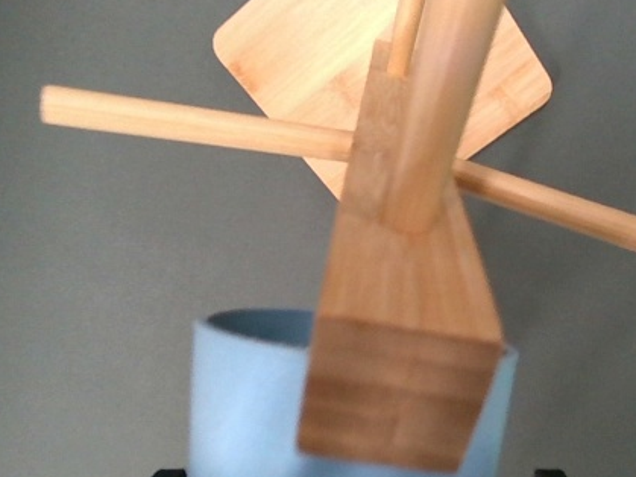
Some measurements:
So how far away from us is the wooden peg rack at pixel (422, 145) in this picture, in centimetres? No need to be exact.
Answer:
9
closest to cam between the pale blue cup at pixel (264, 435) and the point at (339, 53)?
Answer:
pale blue cup at pixel (264, 435)
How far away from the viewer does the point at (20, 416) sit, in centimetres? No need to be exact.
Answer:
54
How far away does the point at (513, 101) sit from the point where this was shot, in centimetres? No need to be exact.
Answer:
37
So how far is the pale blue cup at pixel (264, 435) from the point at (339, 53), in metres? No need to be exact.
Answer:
0.30
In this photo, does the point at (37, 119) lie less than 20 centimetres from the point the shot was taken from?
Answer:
No.
